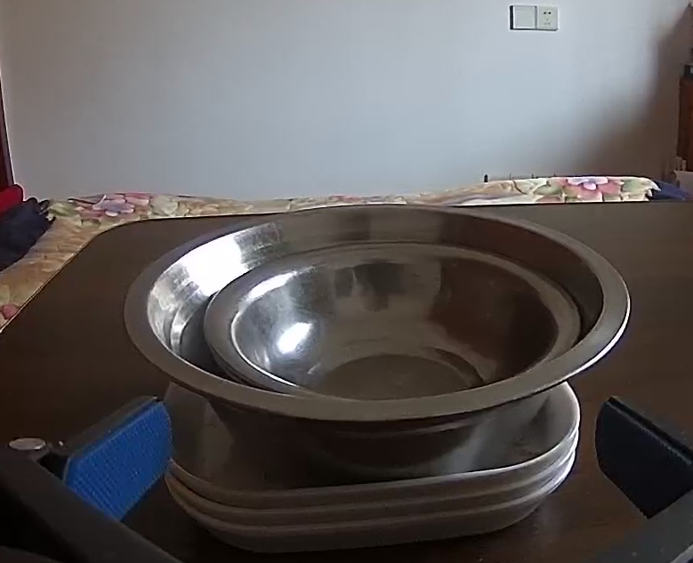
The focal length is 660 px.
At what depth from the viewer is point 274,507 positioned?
0.655 feet

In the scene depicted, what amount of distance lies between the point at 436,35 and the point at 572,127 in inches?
23.82

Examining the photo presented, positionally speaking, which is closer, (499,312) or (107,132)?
(499,312)

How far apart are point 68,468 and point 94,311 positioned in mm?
335

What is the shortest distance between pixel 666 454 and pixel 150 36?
7.628ft

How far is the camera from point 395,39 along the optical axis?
2.153m

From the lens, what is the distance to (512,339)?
25.2cm

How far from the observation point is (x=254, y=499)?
0.200m

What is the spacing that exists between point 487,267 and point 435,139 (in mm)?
2094

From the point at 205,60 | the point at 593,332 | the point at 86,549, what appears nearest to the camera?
the point at 86,549

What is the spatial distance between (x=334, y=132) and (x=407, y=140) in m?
0.258

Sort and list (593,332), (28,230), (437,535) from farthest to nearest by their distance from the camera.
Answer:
(28,230), (437,535), (593,332)

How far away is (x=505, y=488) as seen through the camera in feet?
0.663

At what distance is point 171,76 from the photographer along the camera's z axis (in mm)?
2180

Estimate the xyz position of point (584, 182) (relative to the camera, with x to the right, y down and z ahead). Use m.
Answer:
(0.584, -0.240, 1.543)

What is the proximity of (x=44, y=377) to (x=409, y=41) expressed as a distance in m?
2.052

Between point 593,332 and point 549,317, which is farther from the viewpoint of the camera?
point 549,317

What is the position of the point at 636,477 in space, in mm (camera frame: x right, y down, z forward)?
(54, 38, 113)

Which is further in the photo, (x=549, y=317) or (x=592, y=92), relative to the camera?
(x=592, y=92)

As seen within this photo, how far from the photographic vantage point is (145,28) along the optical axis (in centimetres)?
211.2

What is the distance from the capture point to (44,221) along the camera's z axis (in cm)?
129.5

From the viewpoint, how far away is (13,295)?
37.10 inches

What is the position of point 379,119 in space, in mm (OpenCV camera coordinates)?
(112, -561, 2256)
